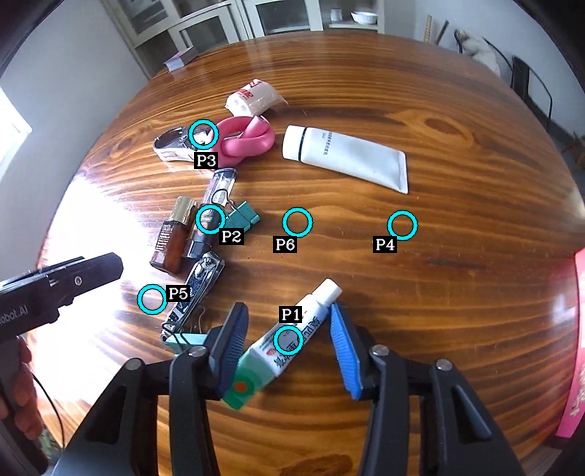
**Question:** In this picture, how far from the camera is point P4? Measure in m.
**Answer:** ~0.141 m

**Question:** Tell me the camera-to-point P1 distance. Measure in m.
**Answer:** ~0.108 m

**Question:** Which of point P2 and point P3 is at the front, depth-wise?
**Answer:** Point P2

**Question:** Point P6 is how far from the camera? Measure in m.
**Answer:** ~0.156 m

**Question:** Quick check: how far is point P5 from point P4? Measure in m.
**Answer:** ~0.196 m

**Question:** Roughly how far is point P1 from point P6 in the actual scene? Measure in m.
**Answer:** ~0.081 m

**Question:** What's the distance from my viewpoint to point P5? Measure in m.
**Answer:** ~0.153 m

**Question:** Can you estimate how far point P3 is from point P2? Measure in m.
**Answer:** ~0.103 m

